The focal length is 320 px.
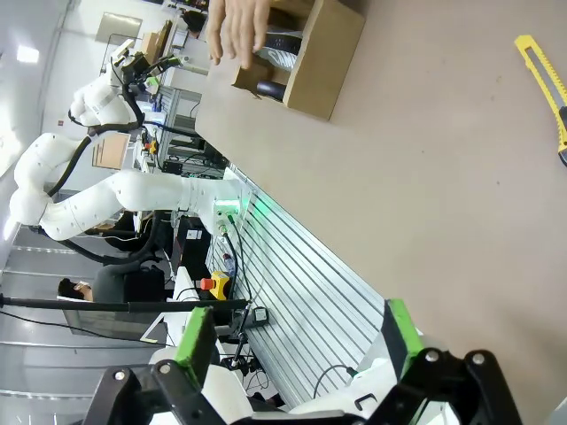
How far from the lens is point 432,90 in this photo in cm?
33.3

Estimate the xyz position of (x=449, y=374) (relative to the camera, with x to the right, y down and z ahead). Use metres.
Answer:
(0.055, 0.051, 0.088)

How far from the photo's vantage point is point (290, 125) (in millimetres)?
581

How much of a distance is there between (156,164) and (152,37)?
1003 millimetres

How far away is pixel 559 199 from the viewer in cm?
21.2

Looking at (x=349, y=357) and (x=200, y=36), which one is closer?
(x=349, y=357)

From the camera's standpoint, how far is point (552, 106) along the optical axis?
20.8 centimetres

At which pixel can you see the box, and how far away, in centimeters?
(323, 57), 42.8 centimeters

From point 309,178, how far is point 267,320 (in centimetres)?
48.1

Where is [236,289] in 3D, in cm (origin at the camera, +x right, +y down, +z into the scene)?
(-15.4, 22.8, 101.4)

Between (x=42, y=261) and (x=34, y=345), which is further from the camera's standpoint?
(x=42, y=261)

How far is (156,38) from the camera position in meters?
2.016

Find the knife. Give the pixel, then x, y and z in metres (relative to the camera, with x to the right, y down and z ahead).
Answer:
(545, 84), at (0.248, -0.128, 0.212)

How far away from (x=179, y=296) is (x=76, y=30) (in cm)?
546.6

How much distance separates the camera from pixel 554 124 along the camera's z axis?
0.701 feet

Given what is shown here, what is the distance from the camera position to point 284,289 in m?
0.795

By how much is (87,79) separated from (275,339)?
570.3cm

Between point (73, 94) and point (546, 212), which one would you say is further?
point (73, 94)

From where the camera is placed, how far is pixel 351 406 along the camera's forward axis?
13.72 inches
